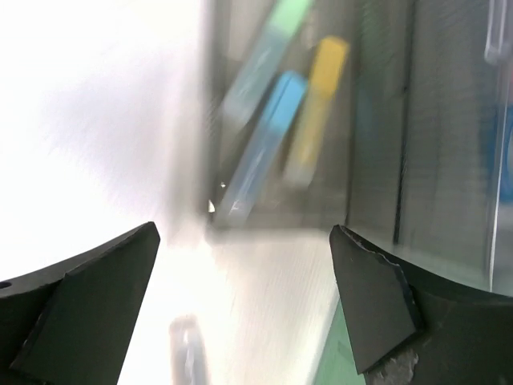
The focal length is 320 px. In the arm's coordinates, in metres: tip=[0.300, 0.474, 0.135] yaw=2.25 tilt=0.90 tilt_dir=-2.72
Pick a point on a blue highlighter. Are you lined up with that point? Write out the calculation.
Blue highlighter: at (264, 140)
Going straight down, the gripper lands at: (206, 213)
Offset right in the image ≈ 0.042 m
Offset up in the image ≈ 0.059 m
Image right, in the arm's axes = (cos(yaw), sin(yaw)) = (cos(2.25), sin(2.25)) = (-0.628, 0.778)
Image up, in the arm's axes = (-sin(yaw), cos(yaw)) = (-0.778, -0.628)
Move = offset right * image right + offset up * image up = 0.042 * (-0.628, 0.778) + 0.059 * (-0.778, -0.628) = (-0.072, -0.004) m
Target = tip + move = (0.300, 0.474) + (-0.072, -0.004) = (0.228, 0.470) m
Distance to move = sqrt((-0.072)^2 + (-0.004)^2) = 0.072 m
Lined up (within 0.02 m)? 0.072 >= 0.02, so no
